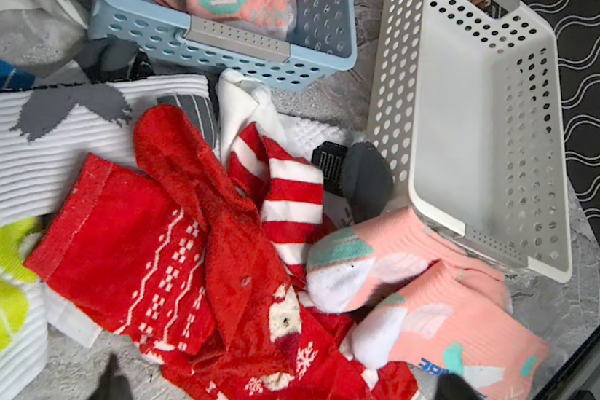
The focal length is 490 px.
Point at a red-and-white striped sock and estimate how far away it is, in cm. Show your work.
Position in the image: (279, 179)
Edge pixels: (246, 127), (315, 241)
Size in the image = sqrt((315 - 246)^2 + (241 - 127)^2) = 133 px
Actual size ≈ 9.9 cm
Distance from the camera = focal length * actual size / size in the image = 490 * 9.9 / 133 = 36.5 cm
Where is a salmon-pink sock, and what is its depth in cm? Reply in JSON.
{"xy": [372, 255], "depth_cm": 36.0}
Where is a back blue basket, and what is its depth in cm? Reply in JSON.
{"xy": [197, 43], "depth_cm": 37.1}
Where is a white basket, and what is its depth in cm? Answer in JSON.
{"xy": [464, 127], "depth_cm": 57.9}
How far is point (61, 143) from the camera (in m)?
0.306
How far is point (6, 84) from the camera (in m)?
0.321
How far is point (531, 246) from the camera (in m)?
0.505
